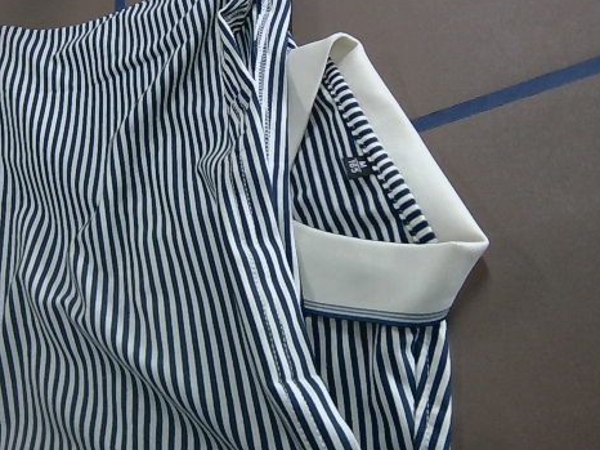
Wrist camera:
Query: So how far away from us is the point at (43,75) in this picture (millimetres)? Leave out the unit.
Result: 454
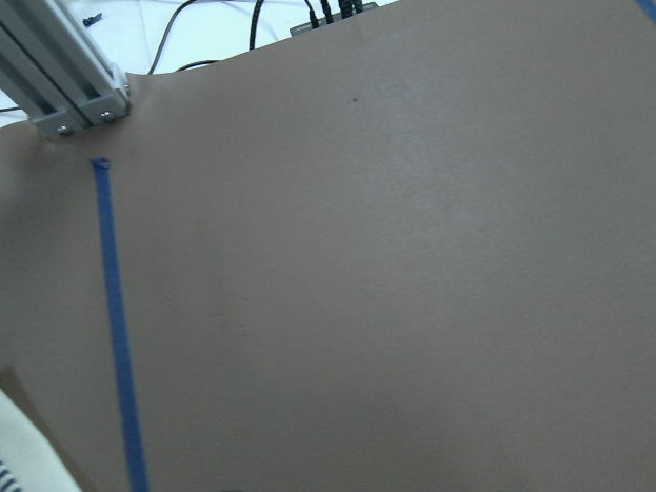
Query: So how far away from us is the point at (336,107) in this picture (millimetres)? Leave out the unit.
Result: 339
